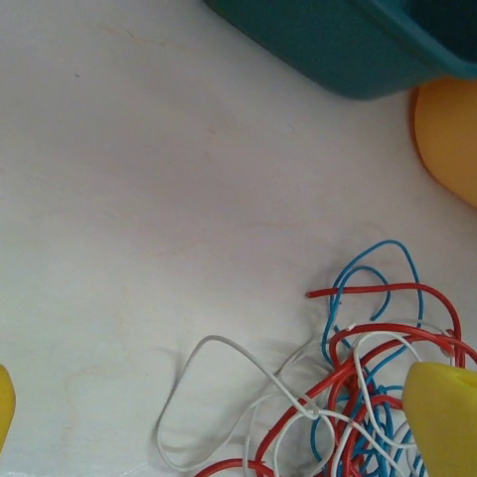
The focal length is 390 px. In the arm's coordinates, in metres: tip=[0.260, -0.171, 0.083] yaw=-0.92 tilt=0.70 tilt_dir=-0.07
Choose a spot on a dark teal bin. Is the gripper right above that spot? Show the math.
Dark teal bin: at (364, 49)
Going straight down, the gripper lands at: (122, 337)
Error right in the image ≈ 0.085 m
Error up in the image ≈ 0.114 m
Image right, in the arm's axes = (cos(yaw), sin(yaw)) = (cos(-0.92), sin(-0.92)) = (0.606, -0.796)
Image up, in the arm's axes = (-sin(yaw), cos(yaw)) = (0.796, 0.606)
Move = error right × image right + error up × image up = 0.085 × (0.606, -0.796) + 0.114 × (0.796, 0.606) = (0.142, 0.001) m
Target = tip + move = (0.260, -0.171) + (0.142, 0.001) = (0.402, -0.170) m
Distance to move = √(0.142² + 0.001²) = 0.142 m
Lined up (within 0.02 m)? 0.142 ≥ 0.02, so no
